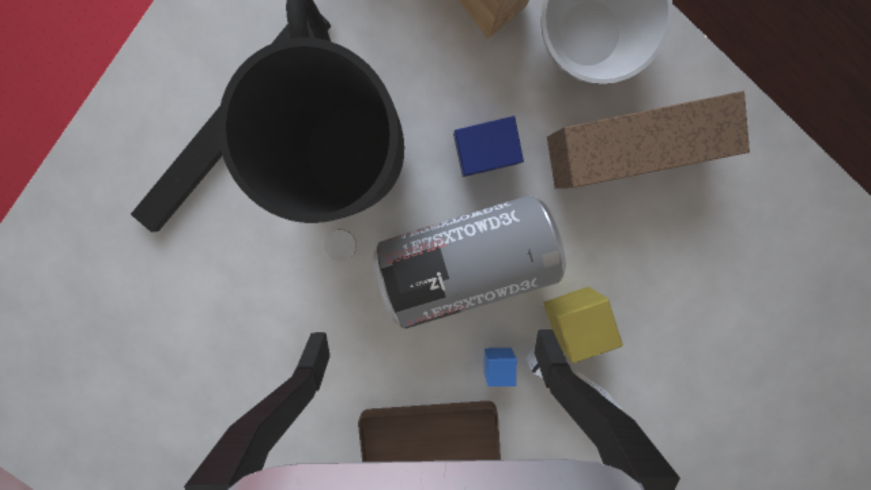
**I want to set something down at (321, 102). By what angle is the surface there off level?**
82°.

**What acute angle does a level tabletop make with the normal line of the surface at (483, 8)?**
0°.

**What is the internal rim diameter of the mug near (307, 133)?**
8.4 cm.

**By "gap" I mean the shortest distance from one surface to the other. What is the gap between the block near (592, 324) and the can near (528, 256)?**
2.4 cm.

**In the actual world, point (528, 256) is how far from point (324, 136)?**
17.9 cm.

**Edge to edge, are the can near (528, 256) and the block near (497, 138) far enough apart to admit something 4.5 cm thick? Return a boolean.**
False

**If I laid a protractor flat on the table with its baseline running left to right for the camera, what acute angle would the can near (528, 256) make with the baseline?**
17°.

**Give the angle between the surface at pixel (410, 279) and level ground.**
11°.

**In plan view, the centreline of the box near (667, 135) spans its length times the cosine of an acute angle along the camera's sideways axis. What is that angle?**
11°.

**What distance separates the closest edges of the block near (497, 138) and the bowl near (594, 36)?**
4.2 cm.

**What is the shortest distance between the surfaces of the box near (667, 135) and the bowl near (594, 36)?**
2.3 cm.

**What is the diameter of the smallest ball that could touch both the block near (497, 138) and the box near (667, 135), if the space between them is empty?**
2.6 cm.

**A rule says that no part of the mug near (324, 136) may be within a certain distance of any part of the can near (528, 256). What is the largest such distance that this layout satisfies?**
2.6 cm.

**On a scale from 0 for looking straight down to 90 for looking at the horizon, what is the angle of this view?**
7°.

